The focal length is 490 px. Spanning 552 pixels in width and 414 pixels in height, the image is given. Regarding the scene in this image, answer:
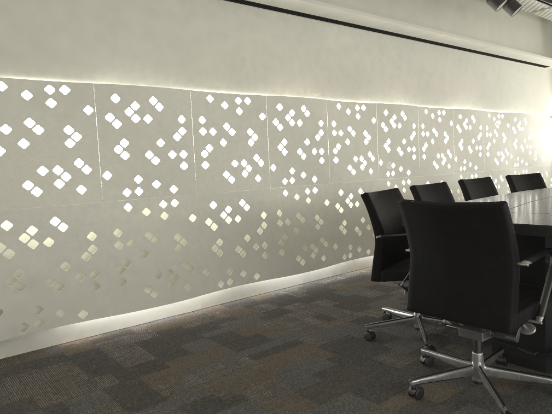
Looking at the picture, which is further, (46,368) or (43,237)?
(43,237)

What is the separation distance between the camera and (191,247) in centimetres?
306

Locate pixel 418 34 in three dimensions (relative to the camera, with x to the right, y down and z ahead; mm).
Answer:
(1260, -1531, 4299)

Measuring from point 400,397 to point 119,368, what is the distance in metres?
1.27

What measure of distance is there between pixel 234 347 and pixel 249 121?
155 centimetres

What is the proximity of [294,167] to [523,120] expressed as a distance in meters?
3.84

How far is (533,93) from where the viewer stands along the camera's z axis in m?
6.11

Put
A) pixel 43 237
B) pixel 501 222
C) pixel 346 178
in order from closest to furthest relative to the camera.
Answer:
pixel 501 222
pixel 43 237
pixel 346 178

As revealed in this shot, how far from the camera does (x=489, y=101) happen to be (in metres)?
5.44

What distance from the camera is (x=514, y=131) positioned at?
5.83 m

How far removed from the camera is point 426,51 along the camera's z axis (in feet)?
15.3

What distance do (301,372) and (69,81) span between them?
194 centimetres

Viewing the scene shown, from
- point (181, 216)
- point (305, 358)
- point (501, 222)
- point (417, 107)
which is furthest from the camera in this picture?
point (417, 107)

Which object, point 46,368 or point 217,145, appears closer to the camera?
point 46,368

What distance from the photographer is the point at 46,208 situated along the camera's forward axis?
2501 millimetres

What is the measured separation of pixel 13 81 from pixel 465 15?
175 inches

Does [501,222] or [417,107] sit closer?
[501,222]

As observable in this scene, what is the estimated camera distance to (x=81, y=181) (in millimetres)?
2620

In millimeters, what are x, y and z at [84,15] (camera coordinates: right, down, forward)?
(-1054, -1057, 2670)

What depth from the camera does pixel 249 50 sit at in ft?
11.1

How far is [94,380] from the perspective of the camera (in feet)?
7.03

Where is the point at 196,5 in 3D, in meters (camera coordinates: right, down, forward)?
(-0.51, -1.29, 3.10)

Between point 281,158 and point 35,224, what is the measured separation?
66.5 inches
